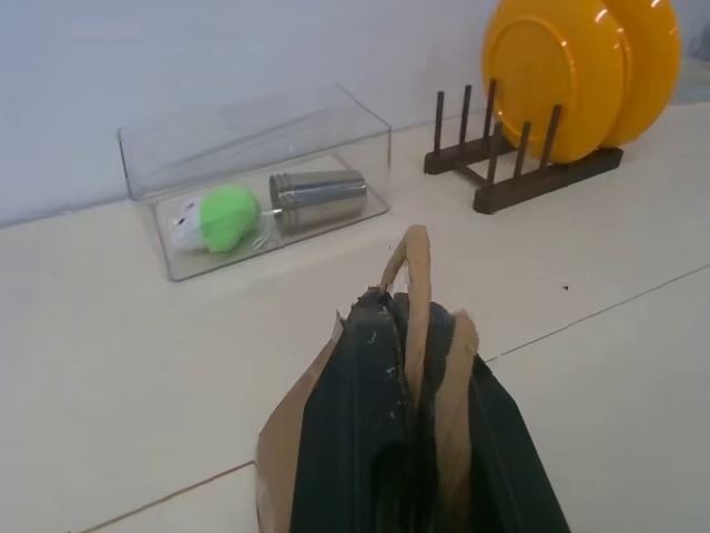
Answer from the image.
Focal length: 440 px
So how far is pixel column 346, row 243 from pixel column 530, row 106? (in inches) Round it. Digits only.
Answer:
10
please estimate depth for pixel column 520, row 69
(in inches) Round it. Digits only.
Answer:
18
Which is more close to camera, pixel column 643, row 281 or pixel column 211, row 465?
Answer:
pixel column 211, row 465
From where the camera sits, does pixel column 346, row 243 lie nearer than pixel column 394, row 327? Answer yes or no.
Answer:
no
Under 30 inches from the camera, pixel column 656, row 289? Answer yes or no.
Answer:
yes
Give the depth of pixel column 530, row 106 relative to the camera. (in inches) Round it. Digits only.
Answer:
19
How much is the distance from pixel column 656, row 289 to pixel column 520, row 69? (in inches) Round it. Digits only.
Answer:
10
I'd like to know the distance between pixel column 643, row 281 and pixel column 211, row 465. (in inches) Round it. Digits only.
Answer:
15
